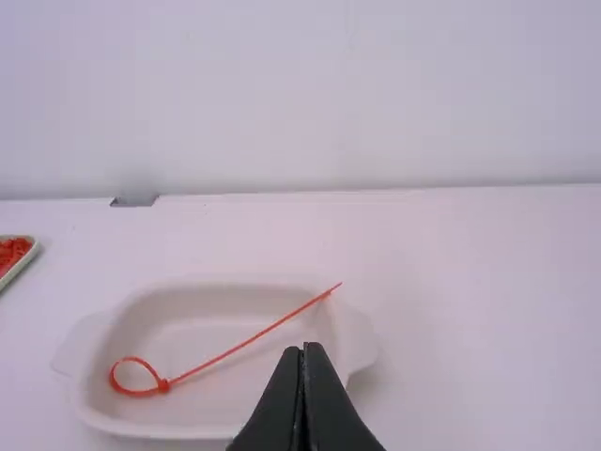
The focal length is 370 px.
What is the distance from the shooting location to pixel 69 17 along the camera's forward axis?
46.2 cm

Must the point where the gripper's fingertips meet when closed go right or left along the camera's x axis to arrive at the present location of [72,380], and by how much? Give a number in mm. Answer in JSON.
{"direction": "left", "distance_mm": 159}

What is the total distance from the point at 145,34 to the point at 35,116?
0.206 m

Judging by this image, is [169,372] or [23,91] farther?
[23,91]

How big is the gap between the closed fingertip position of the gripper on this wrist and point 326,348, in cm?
21.4

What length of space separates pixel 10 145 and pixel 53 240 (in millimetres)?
195

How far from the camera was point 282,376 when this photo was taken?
2.93 inches

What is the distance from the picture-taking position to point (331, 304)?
0.313 m

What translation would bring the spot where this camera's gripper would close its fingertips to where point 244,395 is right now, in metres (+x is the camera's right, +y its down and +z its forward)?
(-0.045, 0.093, 0.190)

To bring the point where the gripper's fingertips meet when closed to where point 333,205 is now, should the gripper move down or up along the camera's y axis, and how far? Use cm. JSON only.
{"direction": "up", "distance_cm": 7.0}

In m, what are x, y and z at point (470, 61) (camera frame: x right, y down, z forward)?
(0.232, -0.232, 0.503)

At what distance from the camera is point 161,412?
0.898 ft

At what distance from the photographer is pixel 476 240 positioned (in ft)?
1.502

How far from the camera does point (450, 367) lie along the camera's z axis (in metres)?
0.305

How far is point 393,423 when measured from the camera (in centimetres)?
26.6

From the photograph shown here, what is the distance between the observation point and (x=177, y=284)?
1.111 feet

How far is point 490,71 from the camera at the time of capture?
511mm

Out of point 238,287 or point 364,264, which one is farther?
point 364,264

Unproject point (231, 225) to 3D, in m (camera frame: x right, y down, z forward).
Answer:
(-0.094, -0.005, 0.493)

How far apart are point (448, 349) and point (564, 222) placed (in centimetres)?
30.5

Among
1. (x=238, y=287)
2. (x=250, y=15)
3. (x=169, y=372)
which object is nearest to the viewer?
(x=169, y=372)

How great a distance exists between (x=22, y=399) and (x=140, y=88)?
15.66 inches

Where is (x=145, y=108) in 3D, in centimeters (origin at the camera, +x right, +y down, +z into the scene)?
(-22.4, -17.3, 52.2)

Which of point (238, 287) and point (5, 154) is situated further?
point (5, 154)

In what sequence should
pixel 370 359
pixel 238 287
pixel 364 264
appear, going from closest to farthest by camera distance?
pixel 370 359
pixel 238 287
pixel 364 264

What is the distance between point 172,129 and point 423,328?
1.425ft

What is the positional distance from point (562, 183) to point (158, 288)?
0.631 meters
